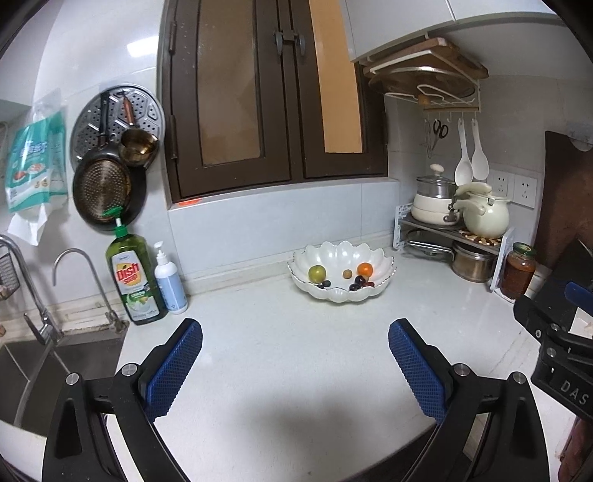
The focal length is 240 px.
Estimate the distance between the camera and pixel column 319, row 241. Approximately 75 cm.
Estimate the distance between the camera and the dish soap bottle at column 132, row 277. Approximately 45 cm.
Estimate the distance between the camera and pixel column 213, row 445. Approximately 22 cm.
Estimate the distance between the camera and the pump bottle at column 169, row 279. Approximately 50 cm.
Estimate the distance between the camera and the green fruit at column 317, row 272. Approximately 61 cm.
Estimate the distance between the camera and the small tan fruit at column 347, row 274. Approximately 64 cm.
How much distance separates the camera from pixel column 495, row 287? Approximately 48 cm.
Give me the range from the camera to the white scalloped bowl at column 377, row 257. Approximately 66 cm.
